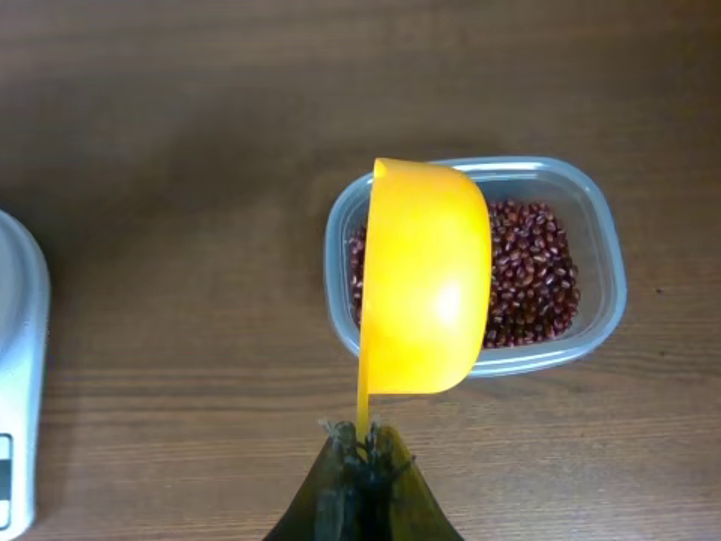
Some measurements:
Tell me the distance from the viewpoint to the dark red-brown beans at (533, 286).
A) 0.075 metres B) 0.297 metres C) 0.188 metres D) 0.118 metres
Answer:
B) 0.297 metres
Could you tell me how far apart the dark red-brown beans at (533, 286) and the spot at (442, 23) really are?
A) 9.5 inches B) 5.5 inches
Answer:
A) 9.5 inches
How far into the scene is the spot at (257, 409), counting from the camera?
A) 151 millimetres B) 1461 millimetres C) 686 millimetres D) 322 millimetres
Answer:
D) 322 millimetres
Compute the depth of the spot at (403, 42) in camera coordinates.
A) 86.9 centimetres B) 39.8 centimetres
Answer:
B) 39.8 centimetres
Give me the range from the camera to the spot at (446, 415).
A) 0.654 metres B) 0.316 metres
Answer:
B) 0.316 metres
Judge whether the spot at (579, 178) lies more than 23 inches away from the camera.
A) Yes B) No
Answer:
B) No
